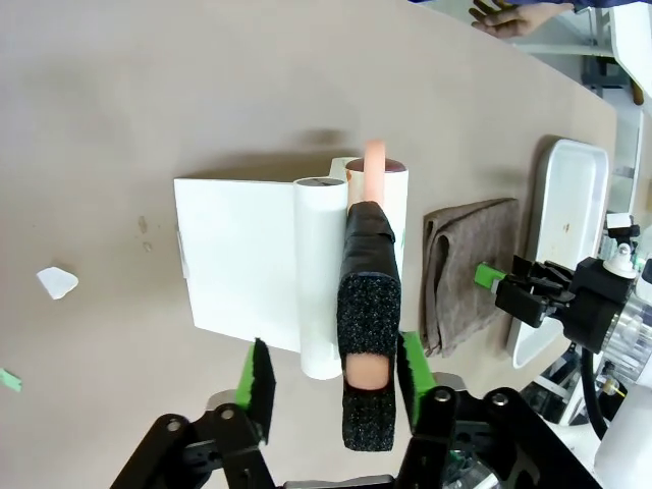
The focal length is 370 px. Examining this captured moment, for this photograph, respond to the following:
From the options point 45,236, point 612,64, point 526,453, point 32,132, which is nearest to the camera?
point 526,453

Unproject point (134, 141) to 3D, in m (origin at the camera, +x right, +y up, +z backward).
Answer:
(-0.117, 0.072, -0.187)

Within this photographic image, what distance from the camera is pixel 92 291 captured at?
0.198 metres

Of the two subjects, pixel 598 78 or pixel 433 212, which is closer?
pixel 433 212

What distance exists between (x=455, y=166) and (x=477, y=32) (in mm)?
148

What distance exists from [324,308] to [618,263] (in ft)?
0.922

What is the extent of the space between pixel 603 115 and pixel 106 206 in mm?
821

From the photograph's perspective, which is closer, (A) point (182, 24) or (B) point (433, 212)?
(A) point (182, 24)

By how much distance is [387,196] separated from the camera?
226 mm

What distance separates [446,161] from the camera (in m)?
0.334

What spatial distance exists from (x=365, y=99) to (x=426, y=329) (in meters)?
0.249

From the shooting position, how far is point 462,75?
0.312 meters

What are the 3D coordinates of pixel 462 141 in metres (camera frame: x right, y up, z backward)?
(0.129, 0.122, -0.339)

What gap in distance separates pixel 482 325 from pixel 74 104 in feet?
1.557

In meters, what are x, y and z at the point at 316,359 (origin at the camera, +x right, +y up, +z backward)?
(-0.009, -0.052, -0.197)

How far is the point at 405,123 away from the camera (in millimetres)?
293

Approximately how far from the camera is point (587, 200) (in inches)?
23.38

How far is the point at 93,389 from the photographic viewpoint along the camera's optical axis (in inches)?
8.42

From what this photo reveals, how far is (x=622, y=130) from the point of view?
2.594m

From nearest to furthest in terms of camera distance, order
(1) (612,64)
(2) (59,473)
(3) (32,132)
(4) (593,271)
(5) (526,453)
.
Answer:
(5) (526,453) < (3) (32,132) < (2) (59,473) < (4) (593,271) < (1) (612,64)

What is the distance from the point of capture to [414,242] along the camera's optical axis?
0.344 metres

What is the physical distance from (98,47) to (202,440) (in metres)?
0.209
